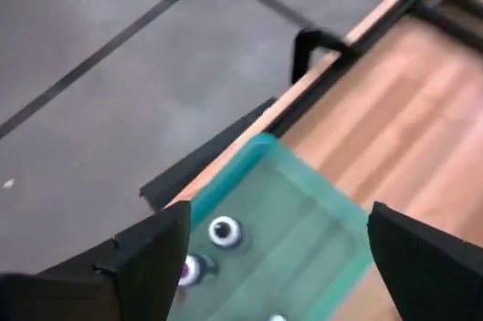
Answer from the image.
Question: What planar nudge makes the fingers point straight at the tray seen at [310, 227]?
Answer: right by 5.6cm and down by 14.3cm

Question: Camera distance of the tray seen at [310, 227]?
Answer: 37.1cm

